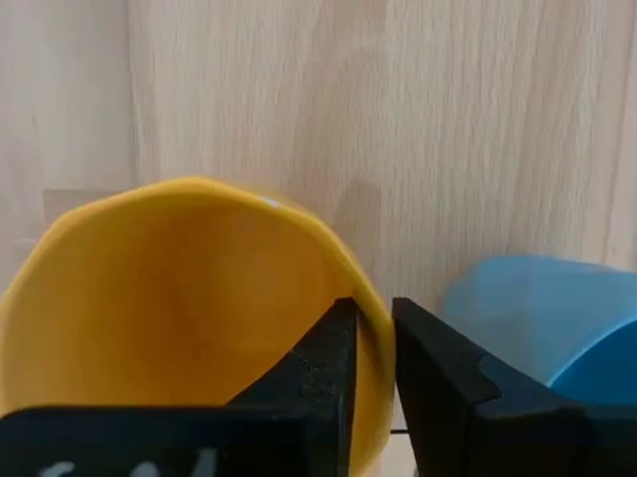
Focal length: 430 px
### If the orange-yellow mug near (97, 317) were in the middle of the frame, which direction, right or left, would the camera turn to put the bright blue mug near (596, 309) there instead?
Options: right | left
right

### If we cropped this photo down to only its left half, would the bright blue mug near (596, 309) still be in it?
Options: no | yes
no

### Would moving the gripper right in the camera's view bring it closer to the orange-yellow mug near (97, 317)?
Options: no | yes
no

